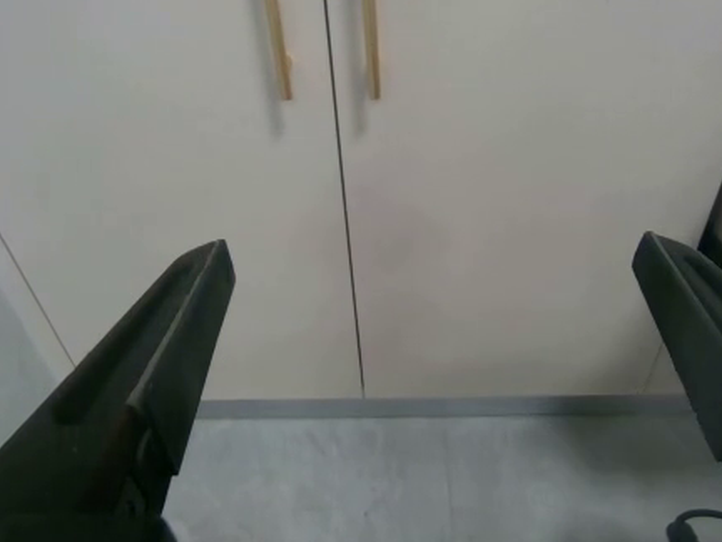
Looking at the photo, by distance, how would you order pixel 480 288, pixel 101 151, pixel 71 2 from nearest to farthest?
pixel 71 2
pixel 101 151
pixel 480 288

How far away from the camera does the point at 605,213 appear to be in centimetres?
57.3

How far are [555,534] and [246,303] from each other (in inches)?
19.59

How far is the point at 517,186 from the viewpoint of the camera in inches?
22.07

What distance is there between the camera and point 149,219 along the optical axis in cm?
60.6

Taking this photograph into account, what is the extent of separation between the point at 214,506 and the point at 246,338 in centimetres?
25.7

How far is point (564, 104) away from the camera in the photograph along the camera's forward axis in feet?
1.662

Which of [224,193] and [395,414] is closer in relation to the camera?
[224,193]

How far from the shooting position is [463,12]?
464 millimetres

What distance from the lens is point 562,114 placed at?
512mm

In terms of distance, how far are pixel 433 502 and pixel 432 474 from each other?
0.141 ft

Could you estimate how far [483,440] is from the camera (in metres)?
0.806

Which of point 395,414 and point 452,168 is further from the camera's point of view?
point 395,414

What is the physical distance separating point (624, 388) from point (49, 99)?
767 mm

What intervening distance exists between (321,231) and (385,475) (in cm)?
38.8

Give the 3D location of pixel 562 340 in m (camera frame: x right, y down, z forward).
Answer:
(0.261, 0.090, 0.686)

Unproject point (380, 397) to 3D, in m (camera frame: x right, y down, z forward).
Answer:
(0.029, 0.178, 0.765)

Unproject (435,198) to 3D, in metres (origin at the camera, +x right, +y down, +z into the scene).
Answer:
(0.080, -0.077, 0.574)

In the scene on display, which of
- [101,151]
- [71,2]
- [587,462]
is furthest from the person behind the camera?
[587,462]

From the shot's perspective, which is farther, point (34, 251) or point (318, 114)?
point (34, 251)

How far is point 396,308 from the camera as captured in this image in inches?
26.24

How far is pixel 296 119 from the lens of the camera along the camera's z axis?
1.740 ft

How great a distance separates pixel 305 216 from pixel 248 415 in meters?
0.412
